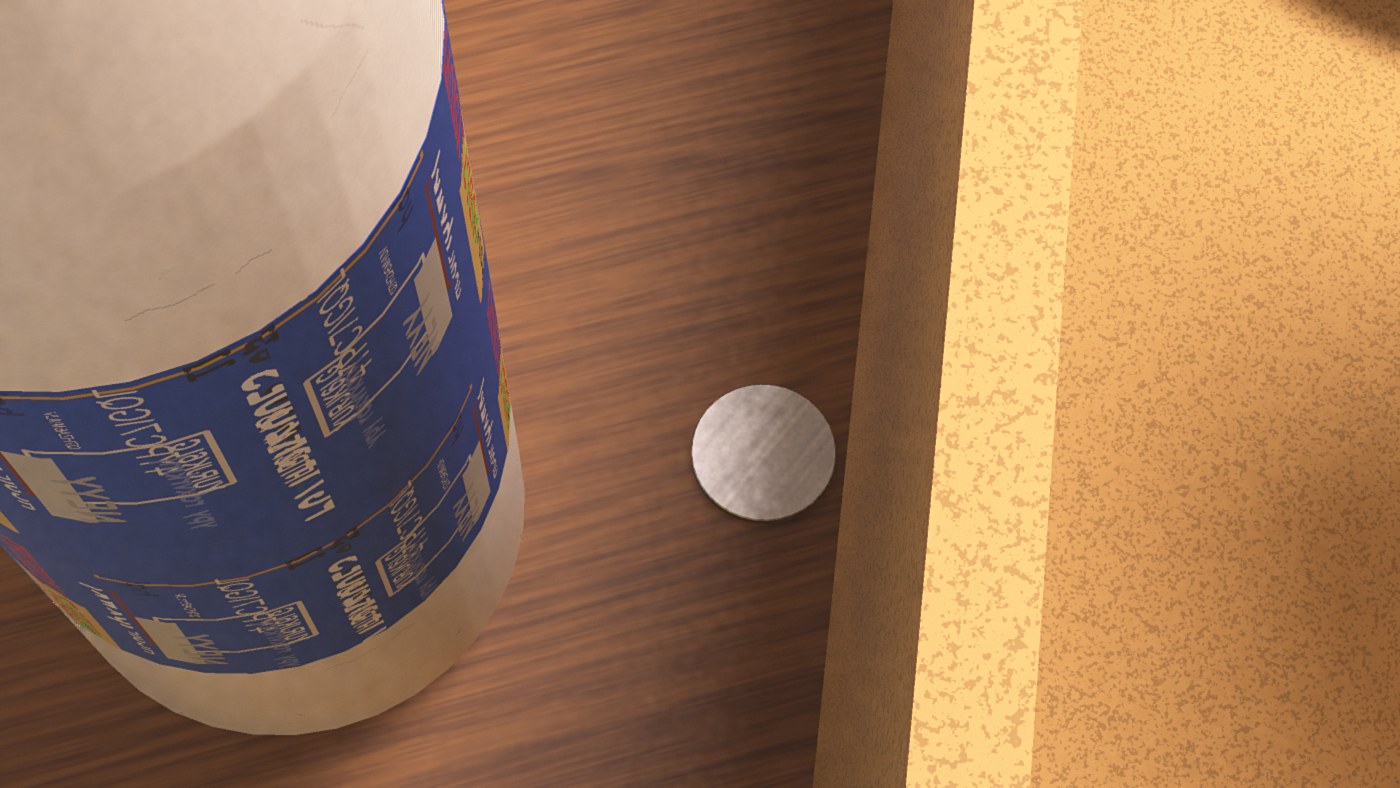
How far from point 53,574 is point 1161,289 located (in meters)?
0.19

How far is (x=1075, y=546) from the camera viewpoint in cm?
36.5

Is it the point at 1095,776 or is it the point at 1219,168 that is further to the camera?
the point at 1219,168

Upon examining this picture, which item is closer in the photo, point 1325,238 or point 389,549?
point 389,549

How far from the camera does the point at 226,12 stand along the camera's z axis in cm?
17.9

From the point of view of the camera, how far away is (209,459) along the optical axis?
0.24 meters

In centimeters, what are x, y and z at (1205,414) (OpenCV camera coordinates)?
(8.4, 0.3, 37.4)

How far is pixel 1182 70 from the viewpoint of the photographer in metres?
0.40

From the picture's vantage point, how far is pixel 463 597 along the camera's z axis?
338mm

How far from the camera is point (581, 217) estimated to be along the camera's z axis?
388mm

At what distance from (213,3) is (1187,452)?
0.23m

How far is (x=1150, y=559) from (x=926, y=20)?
116 millimetres

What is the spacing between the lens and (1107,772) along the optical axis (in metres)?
0.35

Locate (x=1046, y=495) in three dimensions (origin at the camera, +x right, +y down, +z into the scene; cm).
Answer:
(3.0, 0.9, 19.2)

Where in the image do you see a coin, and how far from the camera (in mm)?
(763, 453), 371 mm

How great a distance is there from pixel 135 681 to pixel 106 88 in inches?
7.42

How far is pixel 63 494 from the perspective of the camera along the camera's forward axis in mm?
244

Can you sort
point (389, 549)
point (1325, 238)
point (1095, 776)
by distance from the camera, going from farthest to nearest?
point (1325, 238), point (1095, 776), point (389, 549)
